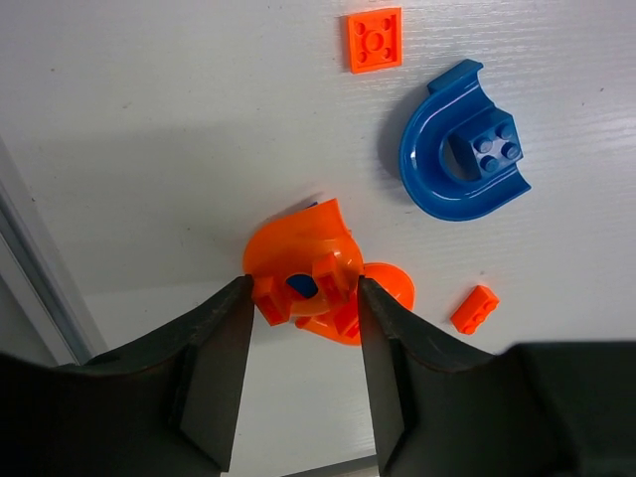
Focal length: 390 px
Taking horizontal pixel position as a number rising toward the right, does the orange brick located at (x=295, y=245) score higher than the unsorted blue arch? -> no
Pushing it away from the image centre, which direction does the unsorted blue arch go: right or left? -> right
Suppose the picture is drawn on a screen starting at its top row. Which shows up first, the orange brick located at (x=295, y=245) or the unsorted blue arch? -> the unsorted blue arch
